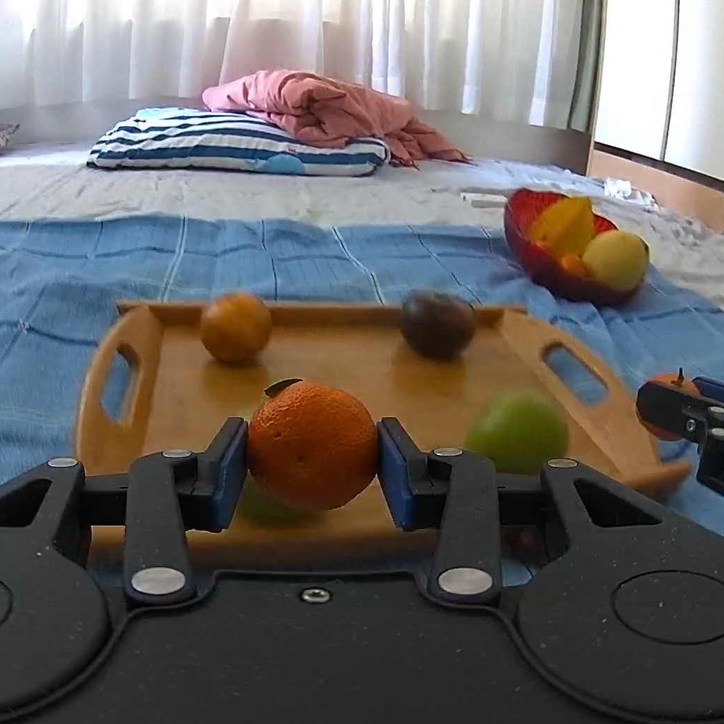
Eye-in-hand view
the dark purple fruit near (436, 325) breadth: 2.4 inches
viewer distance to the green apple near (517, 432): 10.0 inches
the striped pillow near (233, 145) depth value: 44.6 inches
